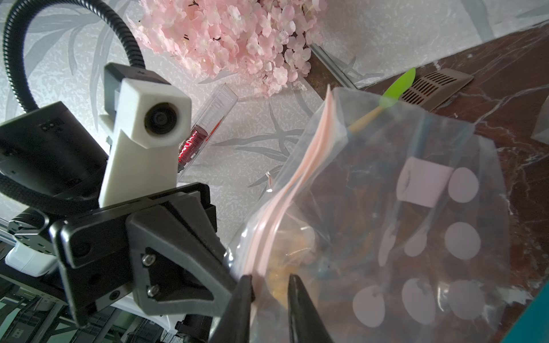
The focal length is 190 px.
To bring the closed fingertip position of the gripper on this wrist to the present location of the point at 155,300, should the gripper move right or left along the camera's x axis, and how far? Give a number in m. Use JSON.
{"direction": "left", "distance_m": 0.070}

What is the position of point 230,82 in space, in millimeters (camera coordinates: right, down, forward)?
(-126, -285, 652)

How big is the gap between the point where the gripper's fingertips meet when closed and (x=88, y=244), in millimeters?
99

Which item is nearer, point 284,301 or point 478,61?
point 284,301

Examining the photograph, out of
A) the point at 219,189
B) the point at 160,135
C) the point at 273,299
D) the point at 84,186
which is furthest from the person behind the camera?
the point at 219,189

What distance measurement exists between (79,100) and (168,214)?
2.352 feet

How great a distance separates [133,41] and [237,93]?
1.823 ft

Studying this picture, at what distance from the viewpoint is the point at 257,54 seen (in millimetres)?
412

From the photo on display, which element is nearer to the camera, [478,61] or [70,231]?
[70,231]

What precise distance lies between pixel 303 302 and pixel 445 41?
1.960ft

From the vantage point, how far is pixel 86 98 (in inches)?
22.80

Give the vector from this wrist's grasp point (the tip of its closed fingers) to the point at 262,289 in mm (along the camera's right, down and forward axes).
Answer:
(-3, 1, -4)

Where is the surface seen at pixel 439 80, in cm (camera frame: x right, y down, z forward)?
(32.5, -16.3, 36.5)

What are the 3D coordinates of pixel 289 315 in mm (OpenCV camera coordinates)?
(8, 51, 74)

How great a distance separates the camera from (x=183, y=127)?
120 millimetres

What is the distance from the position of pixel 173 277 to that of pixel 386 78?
71.8 centimetres

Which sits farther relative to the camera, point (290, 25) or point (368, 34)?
point (368, 34)

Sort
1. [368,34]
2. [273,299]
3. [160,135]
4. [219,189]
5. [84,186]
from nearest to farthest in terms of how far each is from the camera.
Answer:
[273,299], [160,135], [84,186], [368,34], [219,189]

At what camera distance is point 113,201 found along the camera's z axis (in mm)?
129

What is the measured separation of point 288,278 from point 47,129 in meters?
0.194

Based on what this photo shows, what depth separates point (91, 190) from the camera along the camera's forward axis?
0.163 m

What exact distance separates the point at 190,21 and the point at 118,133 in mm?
357

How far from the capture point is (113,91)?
0.109m

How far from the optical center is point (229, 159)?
2.324 feet

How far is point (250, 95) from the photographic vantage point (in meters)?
0.679

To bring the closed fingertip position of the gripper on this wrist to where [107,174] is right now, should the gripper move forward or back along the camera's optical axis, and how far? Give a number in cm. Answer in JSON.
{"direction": "forward", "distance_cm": 2.4}

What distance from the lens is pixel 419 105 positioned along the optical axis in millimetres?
364
